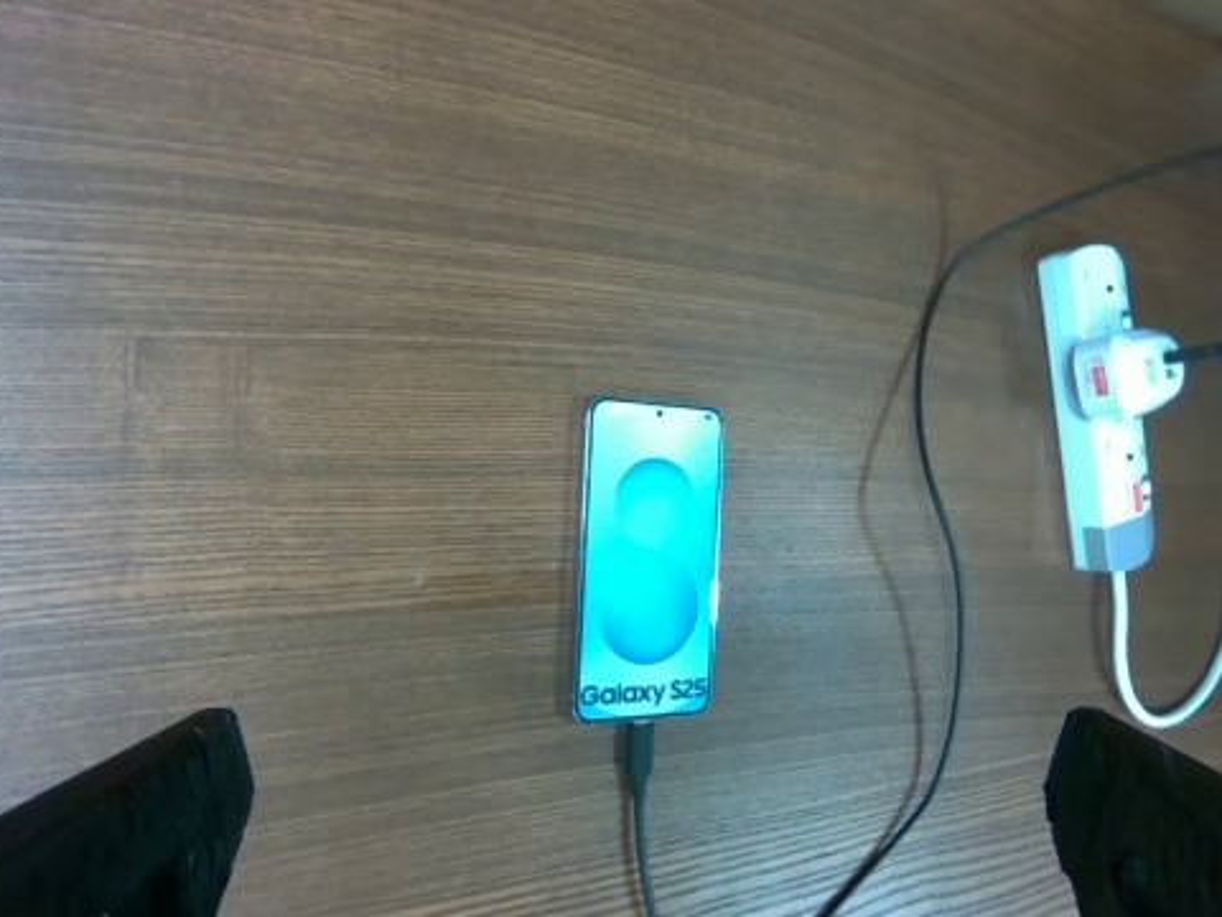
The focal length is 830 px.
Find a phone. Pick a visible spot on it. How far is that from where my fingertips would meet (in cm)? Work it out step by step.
Where the fingertips would meet: pixel (647, 752), depth ≈ 9.5 cm
Phone: pixel (650, 469), depth ≈ 38.2 cm
Forward = object depth − fingertip depth = 38.2 − 9.5 = 28.7 cm
Right of the fingertips ≈ -0.2 cm
Down from the fingertips ≈ -2.9 cm
Distance = √(forward² + right² + down²) = √(28.7² + (-0.2)² + (-2.9)²) = 28.8 cm
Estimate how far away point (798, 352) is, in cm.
43.5
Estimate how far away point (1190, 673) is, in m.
0.60
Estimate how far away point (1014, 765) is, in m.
0.51
